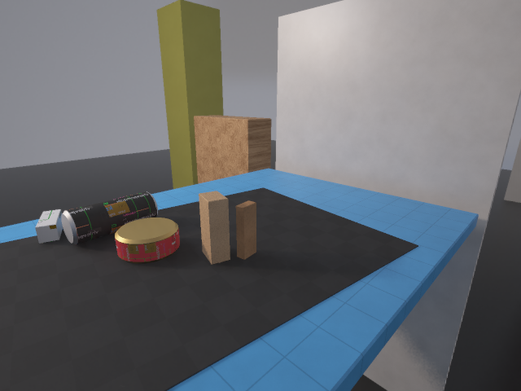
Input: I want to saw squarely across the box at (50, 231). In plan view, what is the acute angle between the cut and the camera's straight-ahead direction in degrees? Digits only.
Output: 62
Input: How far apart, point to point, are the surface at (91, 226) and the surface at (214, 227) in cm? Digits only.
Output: 20
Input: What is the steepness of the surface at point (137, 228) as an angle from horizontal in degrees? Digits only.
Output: 0
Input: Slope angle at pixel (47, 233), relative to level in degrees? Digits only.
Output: 90
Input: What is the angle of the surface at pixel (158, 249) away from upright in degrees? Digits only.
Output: 0
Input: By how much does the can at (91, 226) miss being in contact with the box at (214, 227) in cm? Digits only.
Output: 14
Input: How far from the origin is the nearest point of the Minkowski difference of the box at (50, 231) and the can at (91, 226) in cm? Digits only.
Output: 1
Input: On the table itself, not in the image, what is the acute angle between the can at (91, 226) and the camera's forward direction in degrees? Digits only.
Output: 41
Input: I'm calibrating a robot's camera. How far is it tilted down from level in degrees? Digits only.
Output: 18
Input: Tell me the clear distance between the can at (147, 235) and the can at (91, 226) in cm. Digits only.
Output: 3
